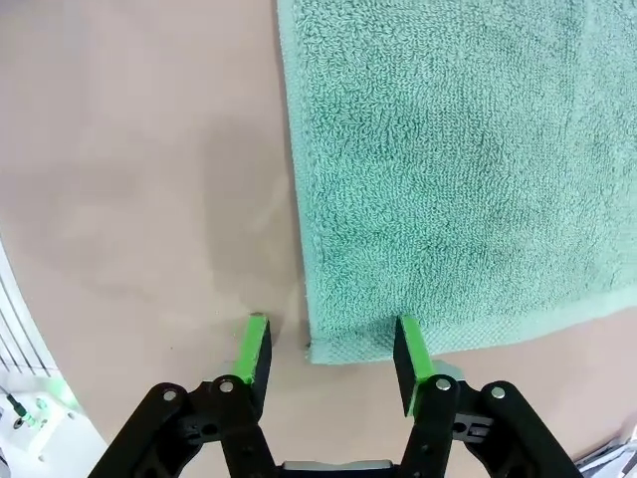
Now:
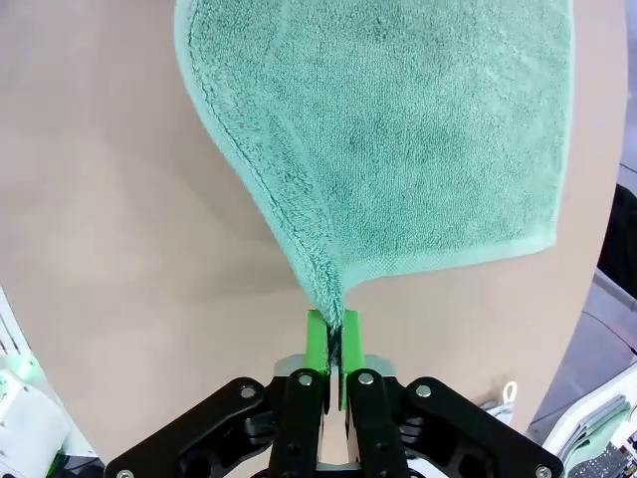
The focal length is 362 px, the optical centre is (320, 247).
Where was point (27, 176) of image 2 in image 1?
[66, 151]
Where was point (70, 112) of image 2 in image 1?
[150, 36]
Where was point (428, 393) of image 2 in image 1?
on the gripper
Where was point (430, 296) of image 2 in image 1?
[619, 336]
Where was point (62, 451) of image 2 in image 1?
out of view
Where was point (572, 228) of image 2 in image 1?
out of view
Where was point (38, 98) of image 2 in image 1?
[92, 17]
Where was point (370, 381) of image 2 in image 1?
on the gripper
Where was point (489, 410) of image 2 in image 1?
[617, 451]
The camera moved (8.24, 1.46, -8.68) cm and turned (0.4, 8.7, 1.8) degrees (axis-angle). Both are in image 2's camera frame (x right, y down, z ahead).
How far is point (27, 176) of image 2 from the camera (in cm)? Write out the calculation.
Match in image 1: (66, 151)
Lens distortion: too large to triangulate
Estimated depth: about 18.7 cm
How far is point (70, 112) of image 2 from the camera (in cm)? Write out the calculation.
Match in image 1: (150, 36)
Lens distortion: too large to triangulate
Estimated depth: about 18.0 cm
